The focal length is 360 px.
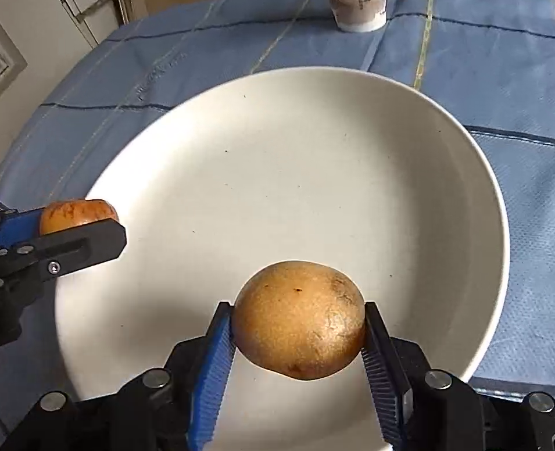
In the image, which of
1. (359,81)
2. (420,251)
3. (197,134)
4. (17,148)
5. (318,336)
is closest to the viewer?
(318,336)

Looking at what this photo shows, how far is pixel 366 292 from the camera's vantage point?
0.560ft

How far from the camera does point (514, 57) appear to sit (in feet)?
0.78

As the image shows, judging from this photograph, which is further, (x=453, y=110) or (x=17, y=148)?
(x=17, y=148)

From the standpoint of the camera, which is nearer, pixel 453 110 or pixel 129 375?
pixel 129 375

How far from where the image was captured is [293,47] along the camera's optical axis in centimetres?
32.7

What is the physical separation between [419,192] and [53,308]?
272 mm

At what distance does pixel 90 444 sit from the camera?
6.4 cm

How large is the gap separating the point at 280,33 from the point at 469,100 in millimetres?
222

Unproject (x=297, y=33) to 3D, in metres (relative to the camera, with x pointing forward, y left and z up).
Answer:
(0.342, -0.019, 0.204)

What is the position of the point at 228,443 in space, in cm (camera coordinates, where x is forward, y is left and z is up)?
(13.7, 2.3, -9.6)

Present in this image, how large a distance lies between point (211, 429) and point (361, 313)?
59 millimetres

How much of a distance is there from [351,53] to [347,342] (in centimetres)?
27.5

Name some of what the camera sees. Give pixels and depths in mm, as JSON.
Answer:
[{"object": "yellow-brown russet fruit", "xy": [300, 319], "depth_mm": 102}, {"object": "plate", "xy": [285, 186], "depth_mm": 220}]

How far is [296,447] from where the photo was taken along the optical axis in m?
0.13

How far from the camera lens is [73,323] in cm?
18.0

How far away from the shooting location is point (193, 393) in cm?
7.6

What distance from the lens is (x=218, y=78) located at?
33.2 centimetres
